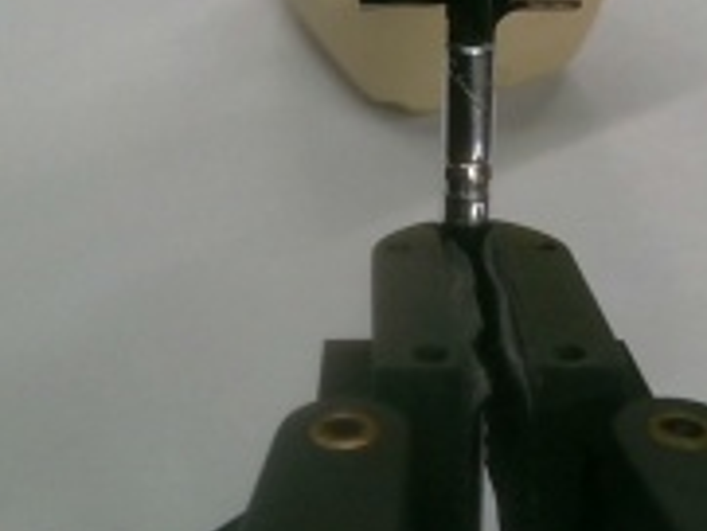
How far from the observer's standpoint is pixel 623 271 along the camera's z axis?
22.9cm

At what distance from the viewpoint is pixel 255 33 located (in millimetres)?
259

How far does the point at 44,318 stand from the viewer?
0.20 m

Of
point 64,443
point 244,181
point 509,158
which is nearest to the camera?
point 64,443

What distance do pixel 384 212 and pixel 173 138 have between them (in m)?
0.06

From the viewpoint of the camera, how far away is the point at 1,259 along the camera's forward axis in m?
0.20

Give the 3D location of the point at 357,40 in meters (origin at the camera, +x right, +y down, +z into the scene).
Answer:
(0.001, -0.062, 0.232)

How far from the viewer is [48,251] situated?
8.05 inches

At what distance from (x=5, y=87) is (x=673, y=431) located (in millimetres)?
210

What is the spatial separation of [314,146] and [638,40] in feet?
0.42

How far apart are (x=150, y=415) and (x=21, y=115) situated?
0.10 m

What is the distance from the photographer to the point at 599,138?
258 millimetres

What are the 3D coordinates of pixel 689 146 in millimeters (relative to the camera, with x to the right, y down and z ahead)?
(106, -37, 261)

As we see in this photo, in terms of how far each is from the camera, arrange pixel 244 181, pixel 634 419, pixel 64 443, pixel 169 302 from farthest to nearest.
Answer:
pixel 244 181 → pixel 169 302 → pixel 64 443 → pixel 634 419

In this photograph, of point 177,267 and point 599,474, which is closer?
point 599,474

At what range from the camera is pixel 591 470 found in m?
0.08

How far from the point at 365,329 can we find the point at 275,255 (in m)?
0.03

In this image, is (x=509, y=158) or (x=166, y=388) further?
(x=509, y=158)

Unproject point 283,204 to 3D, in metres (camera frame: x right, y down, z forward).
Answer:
(-0.018, -0.016, 0.224)

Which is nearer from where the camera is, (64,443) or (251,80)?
(64,443)

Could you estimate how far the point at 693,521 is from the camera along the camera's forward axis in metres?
0.06

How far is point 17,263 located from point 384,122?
0.11 meters

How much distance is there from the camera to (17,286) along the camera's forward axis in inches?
7.81
